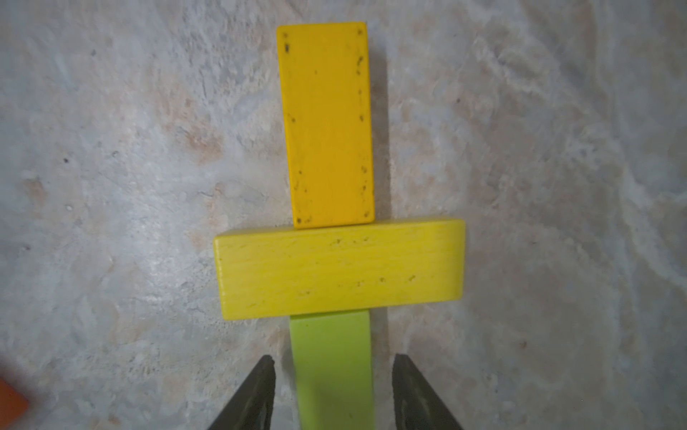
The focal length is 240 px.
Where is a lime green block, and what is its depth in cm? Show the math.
Pixel: (333, 372)
Endpoints: (294, 373), (372, 369)
Size in the image = sqrt((372 - 294)^2 + (373 - 369)^2) = 78 px
True size ≈ 3.0 cm
Distance = focal length * true size / size in the image = 240 * 3.0 / 78 = 9.2 cm
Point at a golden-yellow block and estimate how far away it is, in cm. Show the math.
Pixel: (326, 123)
Endpoints: (284, 127), (370, 122)
Size in the image = sqrt((370 - 284)^2 + (127 - 122)^2) = 86 px
True size ≈ 3.0 cm
Distance = focal length * true size / size in the image = 240 * 3.0 / 86 = 8.4 cm
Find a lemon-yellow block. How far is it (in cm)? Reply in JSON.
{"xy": [340, 268], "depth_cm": 9.1}
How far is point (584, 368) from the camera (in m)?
0.12
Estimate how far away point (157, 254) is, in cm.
9.8
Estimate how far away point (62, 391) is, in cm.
10.3
